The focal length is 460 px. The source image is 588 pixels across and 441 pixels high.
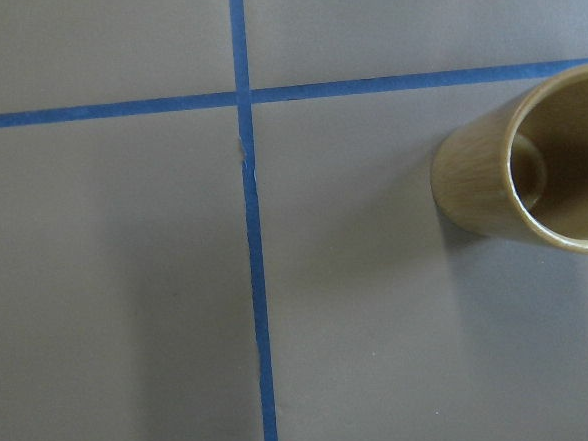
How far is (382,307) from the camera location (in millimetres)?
337

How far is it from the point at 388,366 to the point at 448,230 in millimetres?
108

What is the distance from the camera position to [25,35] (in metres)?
0.340

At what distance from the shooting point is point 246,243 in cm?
34.0

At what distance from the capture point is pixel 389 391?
1.116ft

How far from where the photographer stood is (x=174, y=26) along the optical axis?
1.095 feet

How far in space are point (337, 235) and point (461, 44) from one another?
0.161 meters

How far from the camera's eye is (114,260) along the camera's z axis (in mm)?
346

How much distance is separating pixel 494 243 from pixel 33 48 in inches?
14.38

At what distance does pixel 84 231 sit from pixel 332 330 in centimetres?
19.8

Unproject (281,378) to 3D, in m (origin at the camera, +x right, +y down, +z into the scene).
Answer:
(-0.009, 0.117, 0.344)

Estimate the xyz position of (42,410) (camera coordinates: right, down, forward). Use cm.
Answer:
(-19.2, 14.5, 35.5)

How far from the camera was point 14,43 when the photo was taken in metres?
0.341

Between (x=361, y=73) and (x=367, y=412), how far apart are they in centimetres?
24.7

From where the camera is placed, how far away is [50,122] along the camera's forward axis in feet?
1.123

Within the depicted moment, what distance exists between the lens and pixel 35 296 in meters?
0.351

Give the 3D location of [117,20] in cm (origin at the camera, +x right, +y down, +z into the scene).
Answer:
(-12.9, -14.6, 33.6)

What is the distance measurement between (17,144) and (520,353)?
15.74 inches
